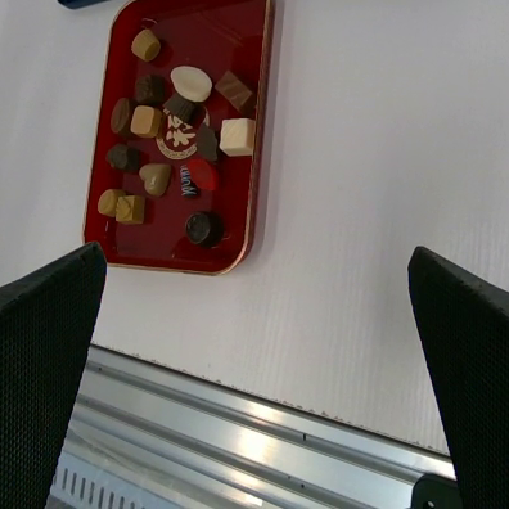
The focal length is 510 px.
Would the tan square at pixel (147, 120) sit on the right once the photo is rotated through 180 degrees?
yes

Of two statements, 'the tan square is left of the centre' and 'the tan square is right of the centre', which is false, the first or the second?
the second

